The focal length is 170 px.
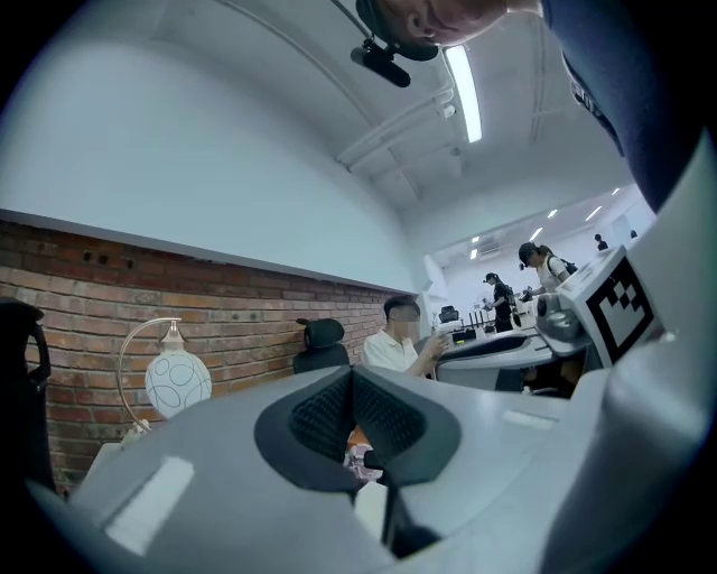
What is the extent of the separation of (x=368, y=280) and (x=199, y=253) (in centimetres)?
115.5

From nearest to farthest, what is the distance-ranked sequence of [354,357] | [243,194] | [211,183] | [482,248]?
1. [211,183]
2. [243,194]
3. [354,357]
4. [482,248]

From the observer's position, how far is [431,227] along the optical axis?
275.1 centimetres

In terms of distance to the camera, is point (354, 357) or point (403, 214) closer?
point (354, 357)

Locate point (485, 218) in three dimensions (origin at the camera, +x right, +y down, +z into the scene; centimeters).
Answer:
(213.5, -108.7, 222.6)

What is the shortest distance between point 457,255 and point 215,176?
19.458ft

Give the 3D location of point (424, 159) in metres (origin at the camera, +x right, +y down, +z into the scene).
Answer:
(1.021, -1.837, 2.032)

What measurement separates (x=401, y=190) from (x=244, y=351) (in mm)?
2998

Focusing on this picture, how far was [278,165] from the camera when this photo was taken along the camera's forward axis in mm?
862

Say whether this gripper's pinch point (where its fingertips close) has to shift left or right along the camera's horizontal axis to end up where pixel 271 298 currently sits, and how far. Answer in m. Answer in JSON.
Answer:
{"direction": "left", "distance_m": 0.431}

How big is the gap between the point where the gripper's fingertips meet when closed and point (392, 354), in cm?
76.2

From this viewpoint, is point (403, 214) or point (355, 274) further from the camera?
point (403, 214)

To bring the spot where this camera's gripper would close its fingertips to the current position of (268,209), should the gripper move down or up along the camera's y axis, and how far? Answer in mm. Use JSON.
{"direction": "up", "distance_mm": 437}

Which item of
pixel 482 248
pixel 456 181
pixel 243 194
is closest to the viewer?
pixel 243 194

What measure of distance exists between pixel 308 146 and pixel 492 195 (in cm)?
285.5

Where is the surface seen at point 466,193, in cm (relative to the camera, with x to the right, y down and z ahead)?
(193.0, -157.5, 237.2)

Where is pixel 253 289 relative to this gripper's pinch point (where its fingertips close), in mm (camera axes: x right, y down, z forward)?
(-493, -29, 631)

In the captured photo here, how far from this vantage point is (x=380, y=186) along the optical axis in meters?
2.44

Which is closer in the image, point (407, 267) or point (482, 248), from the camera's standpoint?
point (407, 267)

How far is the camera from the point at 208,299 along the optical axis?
560 millimetres

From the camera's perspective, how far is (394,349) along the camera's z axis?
0.81 m

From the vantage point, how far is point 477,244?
15.075 feet

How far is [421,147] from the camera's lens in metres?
1.77

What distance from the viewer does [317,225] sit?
1.05 meters

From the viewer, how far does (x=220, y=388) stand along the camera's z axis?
0.49m

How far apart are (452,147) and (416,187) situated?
1.06 metres

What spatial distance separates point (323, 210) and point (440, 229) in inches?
92.24
